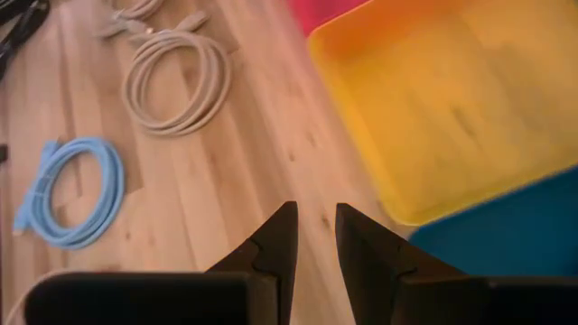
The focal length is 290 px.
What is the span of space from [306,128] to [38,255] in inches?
14.87

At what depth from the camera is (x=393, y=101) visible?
296 mm

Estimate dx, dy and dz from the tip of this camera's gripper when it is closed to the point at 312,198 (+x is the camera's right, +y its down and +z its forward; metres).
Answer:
(0.011, 0.015, 0.187)

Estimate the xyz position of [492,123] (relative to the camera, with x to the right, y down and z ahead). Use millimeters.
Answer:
(184, -38, 265)

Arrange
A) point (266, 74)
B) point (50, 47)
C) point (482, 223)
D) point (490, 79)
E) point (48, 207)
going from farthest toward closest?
point (50, 47)
point (48, 207)
point (266, 74)
point (490, 79)
point (482, 223)

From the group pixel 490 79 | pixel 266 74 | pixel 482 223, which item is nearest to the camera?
pixel 482 223

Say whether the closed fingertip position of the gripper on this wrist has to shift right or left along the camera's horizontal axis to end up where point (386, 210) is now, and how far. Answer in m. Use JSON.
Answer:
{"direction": "right", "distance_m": 0.080}

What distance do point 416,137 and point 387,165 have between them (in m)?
0.04

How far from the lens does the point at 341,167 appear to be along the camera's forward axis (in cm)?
29.6

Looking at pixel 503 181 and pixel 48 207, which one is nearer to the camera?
pixel 503 181

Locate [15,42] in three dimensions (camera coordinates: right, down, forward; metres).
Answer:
(-0.451, -0.200, 0.480)

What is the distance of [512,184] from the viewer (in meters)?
0.25

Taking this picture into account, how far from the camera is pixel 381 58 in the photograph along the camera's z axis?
1.018 feet

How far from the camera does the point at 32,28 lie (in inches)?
19.06

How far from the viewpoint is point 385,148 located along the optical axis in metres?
0.29

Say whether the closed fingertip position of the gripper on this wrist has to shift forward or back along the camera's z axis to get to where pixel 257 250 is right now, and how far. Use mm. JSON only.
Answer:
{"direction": "back", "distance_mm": 41}

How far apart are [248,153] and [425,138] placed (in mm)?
182

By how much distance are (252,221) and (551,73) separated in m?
0.31

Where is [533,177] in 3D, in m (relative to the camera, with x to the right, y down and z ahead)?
(0.204, 0.011, 0.245)

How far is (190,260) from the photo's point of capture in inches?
12.43

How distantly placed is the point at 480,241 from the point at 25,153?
0.58 m

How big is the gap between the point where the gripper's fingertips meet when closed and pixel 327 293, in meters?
0.19

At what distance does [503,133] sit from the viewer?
0.26 metres

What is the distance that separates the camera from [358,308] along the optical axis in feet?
0.27

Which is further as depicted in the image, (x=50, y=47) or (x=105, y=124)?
(x=50, y=47)

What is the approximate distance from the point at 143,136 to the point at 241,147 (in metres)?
0.14

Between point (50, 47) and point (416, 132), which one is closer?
point (416, 132)
